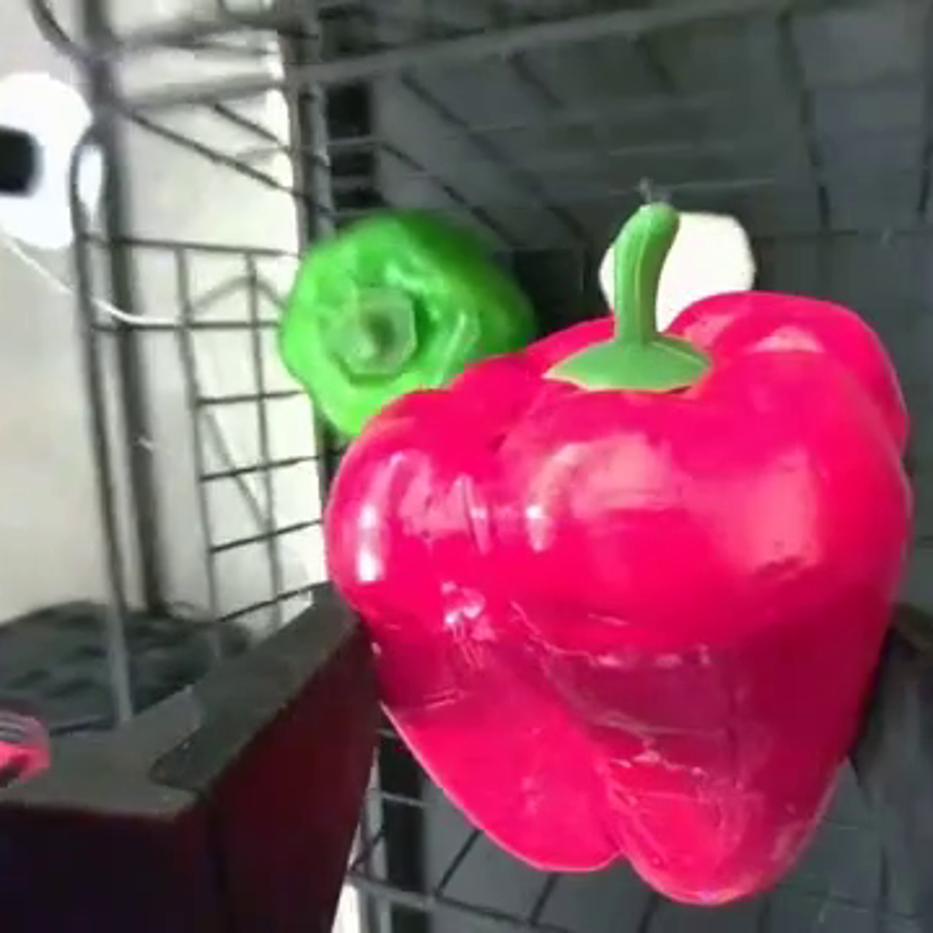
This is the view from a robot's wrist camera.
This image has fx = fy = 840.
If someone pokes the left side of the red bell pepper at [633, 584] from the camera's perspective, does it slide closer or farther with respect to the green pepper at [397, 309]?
farther
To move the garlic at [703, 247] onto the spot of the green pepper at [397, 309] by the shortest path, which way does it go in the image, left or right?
left
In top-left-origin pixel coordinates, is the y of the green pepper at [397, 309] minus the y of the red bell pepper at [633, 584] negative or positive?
negative
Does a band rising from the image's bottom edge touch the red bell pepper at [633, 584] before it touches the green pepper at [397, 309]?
yes
